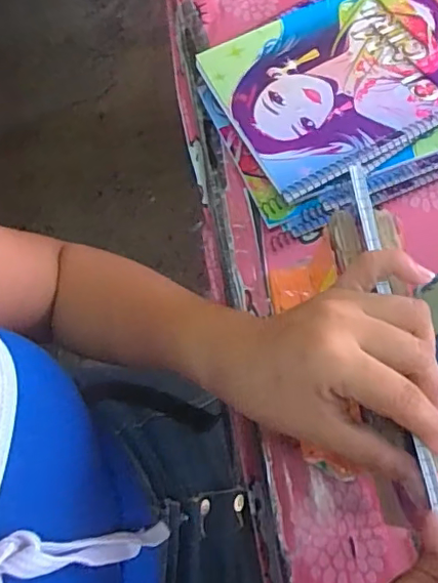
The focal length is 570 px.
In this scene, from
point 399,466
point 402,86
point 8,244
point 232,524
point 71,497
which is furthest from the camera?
point 232,524

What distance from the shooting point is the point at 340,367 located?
257 millimetres

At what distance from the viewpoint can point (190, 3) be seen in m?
0.55

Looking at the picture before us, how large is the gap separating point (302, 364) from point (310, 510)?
18.5 centimetres

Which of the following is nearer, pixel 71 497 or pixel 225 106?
pixel 71 497

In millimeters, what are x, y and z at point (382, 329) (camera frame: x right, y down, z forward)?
(77, 18, 269)

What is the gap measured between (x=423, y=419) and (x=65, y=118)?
1498mm

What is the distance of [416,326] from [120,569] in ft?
0.76

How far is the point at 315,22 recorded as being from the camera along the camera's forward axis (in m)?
0.47

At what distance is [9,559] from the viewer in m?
0.24

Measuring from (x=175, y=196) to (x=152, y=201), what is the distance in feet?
0.22

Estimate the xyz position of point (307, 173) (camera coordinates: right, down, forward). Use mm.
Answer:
(68, -91, 434)

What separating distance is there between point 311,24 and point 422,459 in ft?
1.21

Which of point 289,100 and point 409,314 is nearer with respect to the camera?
point 409,314

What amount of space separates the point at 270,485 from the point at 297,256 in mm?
172

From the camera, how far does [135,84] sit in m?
1.71

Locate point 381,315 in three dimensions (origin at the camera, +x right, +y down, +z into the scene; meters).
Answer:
(0.079, 0.011, 0.276)

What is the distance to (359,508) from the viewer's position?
16.01 inches

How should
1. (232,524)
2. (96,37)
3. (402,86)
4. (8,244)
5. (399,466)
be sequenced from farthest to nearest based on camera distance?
(96,37) > (232,524) > (402,86) > (8,244) > (399,466)

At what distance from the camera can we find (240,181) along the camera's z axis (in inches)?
18.95

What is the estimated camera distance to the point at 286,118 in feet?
1.49

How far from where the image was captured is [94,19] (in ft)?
5.48

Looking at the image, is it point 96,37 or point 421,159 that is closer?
point 421,159
